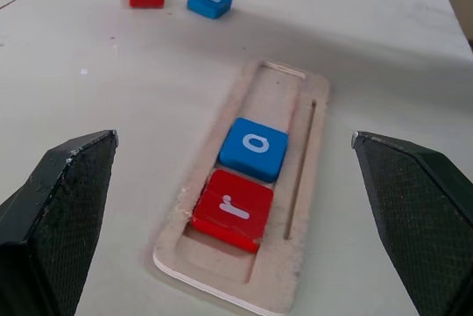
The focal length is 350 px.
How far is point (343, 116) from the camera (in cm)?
21.5
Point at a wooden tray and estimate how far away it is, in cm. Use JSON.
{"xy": [285, 98], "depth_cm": 21.7}
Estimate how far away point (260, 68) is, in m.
0.238
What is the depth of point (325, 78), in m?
0.236
